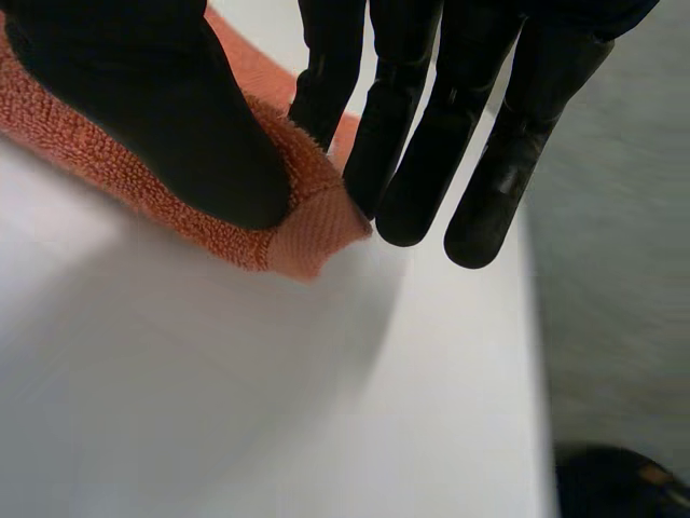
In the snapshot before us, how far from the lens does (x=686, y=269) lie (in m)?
0.619

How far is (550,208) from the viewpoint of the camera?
63.0 cm

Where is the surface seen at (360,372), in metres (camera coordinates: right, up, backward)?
(0.009, -0.057, -0.207)

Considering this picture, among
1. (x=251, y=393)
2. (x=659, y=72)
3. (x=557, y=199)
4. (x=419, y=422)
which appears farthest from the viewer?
(x=557, y=199)

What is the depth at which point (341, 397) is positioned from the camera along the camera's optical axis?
7.62 inches

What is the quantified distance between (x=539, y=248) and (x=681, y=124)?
0.780 ft

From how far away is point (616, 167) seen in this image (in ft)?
1.882

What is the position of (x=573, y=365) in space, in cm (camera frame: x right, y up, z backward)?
(42.1, -20.0, -76.7)

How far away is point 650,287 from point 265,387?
27.47 inches

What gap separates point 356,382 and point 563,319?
0.644 metres

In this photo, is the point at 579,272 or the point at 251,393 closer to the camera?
the point at 251,393

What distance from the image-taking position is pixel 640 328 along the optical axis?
0.691 m

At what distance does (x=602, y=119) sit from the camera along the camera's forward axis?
547mm

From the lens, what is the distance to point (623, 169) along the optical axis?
0.572 metres

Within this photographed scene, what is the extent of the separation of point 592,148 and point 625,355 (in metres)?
0.385

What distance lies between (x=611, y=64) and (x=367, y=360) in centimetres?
52.0

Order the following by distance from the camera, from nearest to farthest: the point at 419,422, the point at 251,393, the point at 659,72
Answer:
the point at 251,393, the point at 419,422, the point at 659,72

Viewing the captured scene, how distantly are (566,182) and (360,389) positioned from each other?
53.6 cm

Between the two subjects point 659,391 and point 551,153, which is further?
point 659,391

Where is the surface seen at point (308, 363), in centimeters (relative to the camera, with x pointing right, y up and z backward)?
(-1.5, -4.8, -19.1)

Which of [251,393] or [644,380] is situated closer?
[251,393]

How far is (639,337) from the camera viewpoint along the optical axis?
2.298ft

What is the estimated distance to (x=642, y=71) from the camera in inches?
19.91
